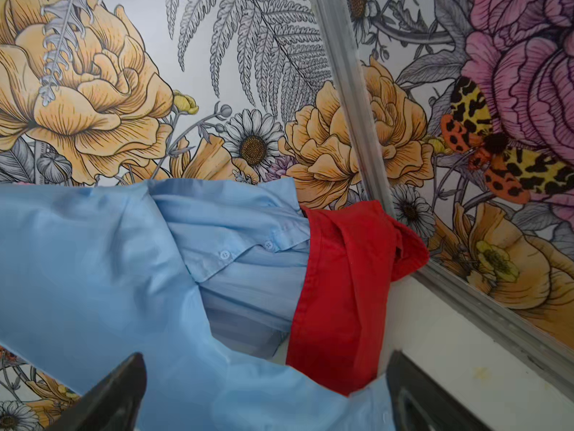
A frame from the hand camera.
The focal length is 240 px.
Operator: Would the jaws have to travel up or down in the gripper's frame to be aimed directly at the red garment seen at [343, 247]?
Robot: Move down.
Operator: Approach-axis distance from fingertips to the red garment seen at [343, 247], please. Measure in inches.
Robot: About 9.0 in along the axis.
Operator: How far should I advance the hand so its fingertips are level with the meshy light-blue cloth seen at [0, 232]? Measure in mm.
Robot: 138 mm.
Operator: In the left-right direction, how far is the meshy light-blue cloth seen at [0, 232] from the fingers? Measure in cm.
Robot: Around 24.1 cm left.
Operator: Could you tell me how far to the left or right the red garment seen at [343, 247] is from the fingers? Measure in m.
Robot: 0.112 m right, more or less.
